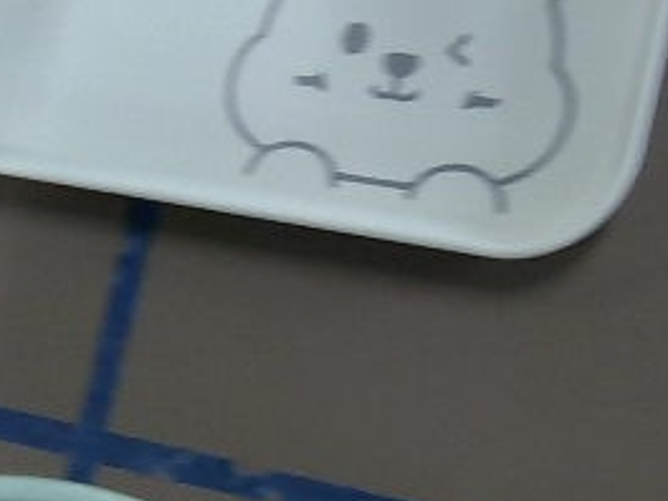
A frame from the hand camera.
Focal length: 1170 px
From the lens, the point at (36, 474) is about 35.3 cm away.
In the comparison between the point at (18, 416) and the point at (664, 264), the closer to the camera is the point at (664, 264).
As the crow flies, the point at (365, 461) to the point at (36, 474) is 10.3 cm.
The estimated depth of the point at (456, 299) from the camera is 32.5 cm.
